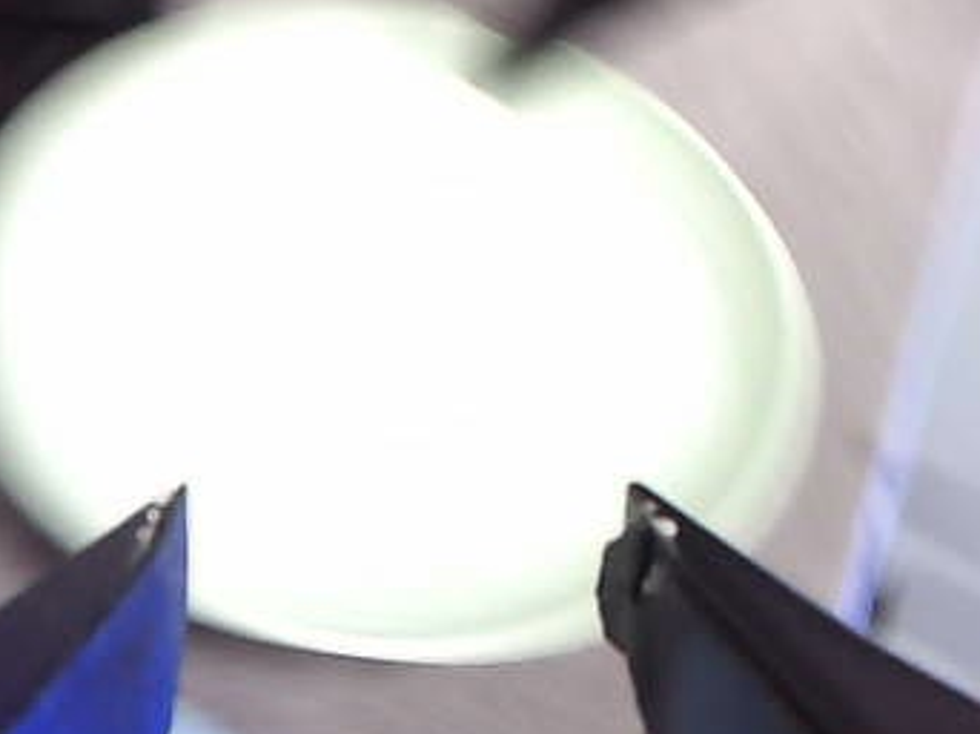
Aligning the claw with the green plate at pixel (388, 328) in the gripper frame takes 0.6 centimeters to the left and 7.6 centimeters down.
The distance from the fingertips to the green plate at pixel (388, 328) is 25.1 centimeters.
